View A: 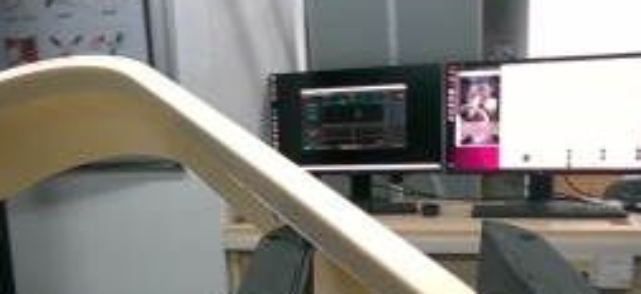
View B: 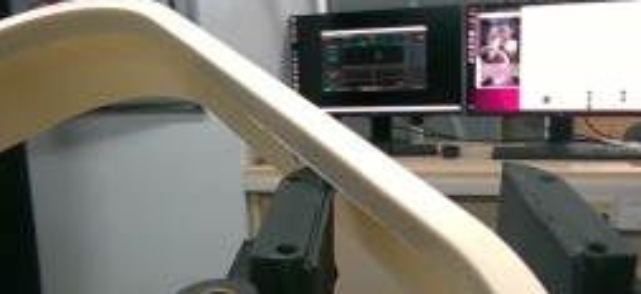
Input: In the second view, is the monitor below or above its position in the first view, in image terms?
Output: above
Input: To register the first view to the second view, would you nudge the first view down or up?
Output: up
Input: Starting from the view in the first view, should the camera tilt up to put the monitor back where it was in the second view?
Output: no
